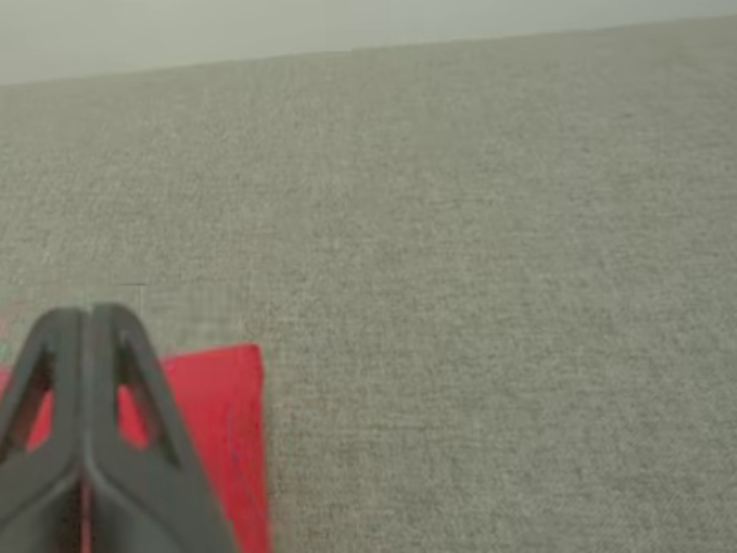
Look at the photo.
Query: Estimate the distance that separates point [165, 229] and point [202, 33]. Give it in centimeters. Leave out the unit.
Result: 32.0
Query: Based on this photo, what's the distance between point [511, 248] and point [697, 13], in centimeters? Leave out the unit.
Result: 36.7
Query: what depth is point [511, 248] at
Give it in centimeters. Leave out the unit.
Result: 27.2
Query: Depth estimate for point [401, 103], please. Give it in centimeters. Leave out the unit.
Result: 35.6
Query: Given point [202, 33] and point [549, 200], return the one closer to the camera.
Result: point [549, 200]
